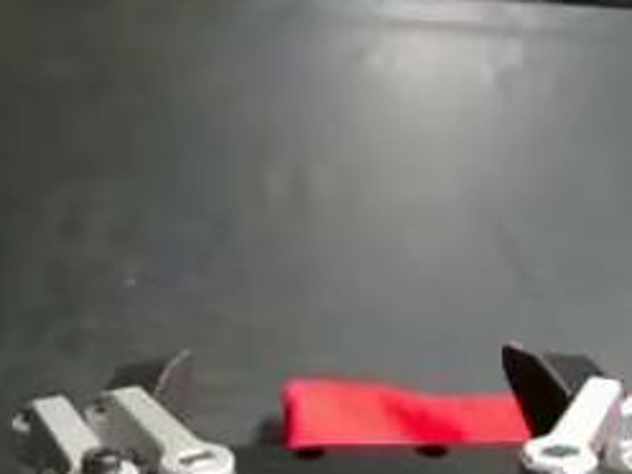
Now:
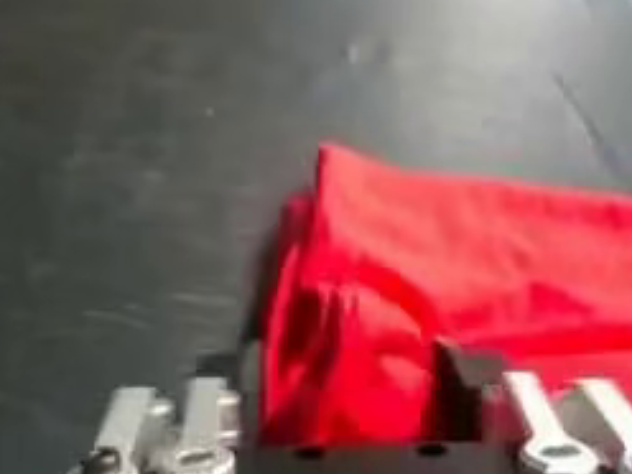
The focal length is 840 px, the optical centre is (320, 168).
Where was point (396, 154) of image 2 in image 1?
[318, 306]
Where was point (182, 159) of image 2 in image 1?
[107, 343]
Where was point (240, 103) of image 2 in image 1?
[163, 264]
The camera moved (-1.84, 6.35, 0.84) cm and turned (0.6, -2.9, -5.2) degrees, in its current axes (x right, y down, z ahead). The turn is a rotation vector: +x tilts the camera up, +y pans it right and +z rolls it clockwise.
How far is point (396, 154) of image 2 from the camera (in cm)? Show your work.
In image 1: (318, 306)
Lens distortion: small
Without the rotation = (318, 306) rotated by (-0.6, 2.9, 5.2) degrees = (348, 316)
Shift in y = 316 − 154 = 162 px
Pixels from centre = 316 − 168 = 148 px
Depth = (focal length × move down − pixels from centre × move ahead) / shift = (840 × 6.35 − 148 × 0.84) / 162 = (5334 − 124.32) / 162 = 5209.68 / 162 = 32.2 cm
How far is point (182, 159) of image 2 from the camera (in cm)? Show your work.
In image 1: (107, 343)
Lens distortion: small
Without the rotation = (107, 343) rotated by (-0.6, 2.9, 5.2) degrees = (136, 332)
Shift in y = 332 − 159 = 173 px
Pixels from centre = 332 − 168 = 164 px
Depth = (focal length × move down − pixels from centre × move ahead) / shift = (840 × 6.35 − 164 × 0.84) / 173 = (5334 − 137.76) / 173 = 5196.24 / 173 = 30.0 cm
